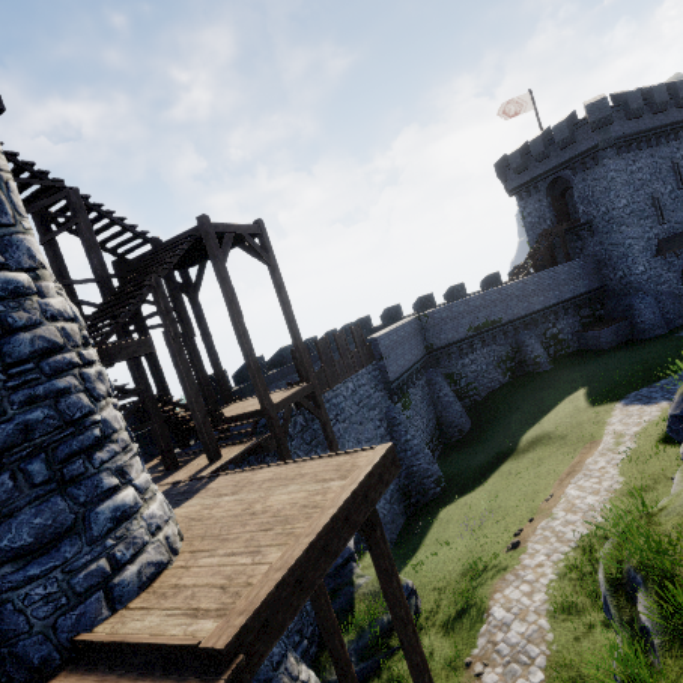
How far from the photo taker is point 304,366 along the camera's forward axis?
17144mm

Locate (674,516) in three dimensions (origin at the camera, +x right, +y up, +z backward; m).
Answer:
(5.39, -2.86, -7.76)

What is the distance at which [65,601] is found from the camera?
5.49 metres

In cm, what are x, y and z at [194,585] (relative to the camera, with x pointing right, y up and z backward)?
(-180, -301, -575)

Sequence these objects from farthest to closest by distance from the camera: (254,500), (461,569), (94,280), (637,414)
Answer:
(637,414) > (461,569) > (94,280) > (254,500)

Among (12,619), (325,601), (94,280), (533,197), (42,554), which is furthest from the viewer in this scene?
(533,197)

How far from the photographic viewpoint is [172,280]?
15.2 metres

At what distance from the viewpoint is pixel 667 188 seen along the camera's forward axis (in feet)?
121

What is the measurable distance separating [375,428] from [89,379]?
18.1 meters

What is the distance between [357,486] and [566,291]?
34804 mm

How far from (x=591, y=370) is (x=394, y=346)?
44.0 feet

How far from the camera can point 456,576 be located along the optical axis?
49.4 ft

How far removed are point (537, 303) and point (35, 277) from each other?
35065mm

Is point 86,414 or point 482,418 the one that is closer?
point 86,414

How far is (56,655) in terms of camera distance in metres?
5.23

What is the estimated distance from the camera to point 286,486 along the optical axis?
842cm

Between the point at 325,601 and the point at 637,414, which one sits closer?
the point at 325,601

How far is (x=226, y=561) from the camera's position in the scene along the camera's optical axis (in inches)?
242

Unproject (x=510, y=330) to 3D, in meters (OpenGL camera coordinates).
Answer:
(12.51, 0.74, -35.90)

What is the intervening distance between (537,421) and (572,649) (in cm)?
1796

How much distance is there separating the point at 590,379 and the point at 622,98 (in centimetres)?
2062

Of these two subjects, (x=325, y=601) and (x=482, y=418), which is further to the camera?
(x=482, y=418)

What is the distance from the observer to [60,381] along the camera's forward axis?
6367 mm
